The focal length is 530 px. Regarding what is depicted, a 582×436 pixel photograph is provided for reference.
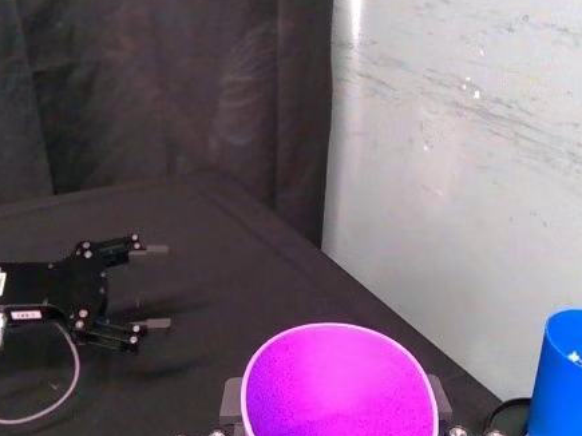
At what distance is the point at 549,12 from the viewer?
64.8cm

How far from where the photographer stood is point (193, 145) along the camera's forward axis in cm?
94.0

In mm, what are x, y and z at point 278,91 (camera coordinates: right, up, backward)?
(-21, 220, -923)

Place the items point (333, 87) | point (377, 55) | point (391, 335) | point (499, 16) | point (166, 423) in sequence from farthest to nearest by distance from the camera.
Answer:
point (333, 87), point (377, 55), point (499, 16), point (391, 335), point (166, 423)

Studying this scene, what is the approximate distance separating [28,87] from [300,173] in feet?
1.581

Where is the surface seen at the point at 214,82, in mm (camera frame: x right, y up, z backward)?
(-128, 228, -891)

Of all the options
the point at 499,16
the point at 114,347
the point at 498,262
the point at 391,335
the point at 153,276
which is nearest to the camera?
the point at 114,347

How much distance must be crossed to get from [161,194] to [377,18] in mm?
486

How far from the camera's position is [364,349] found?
0.160 m

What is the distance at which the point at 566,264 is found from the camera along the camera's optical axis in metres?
0.697

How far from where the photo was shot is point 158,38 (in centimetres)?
81.9

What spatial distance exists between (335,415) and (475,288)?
745 millimetres

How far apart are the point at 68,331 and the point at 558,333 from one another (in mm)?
351

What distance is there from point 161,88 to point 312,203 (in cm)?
37.7

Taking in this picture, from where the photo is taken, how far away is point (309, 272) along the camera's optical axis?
0.667 metres

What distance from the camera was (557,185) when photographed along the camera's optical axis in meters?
0.686

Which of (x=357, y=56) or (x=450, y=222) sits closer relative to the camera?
(x=450, y=222)

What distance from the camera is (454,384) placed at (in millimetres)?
503

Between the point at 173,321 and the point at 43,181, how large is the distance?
0.386m

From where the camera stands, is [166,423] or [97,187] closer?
[166,423]

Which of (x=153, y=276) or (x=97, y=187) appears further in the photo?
(x=97, y=187)

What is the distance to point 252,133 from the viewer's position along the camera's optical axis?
3.107 feet

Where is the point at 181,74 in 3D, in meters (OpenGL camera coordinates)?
(-0.179, 0.235, -0.864)
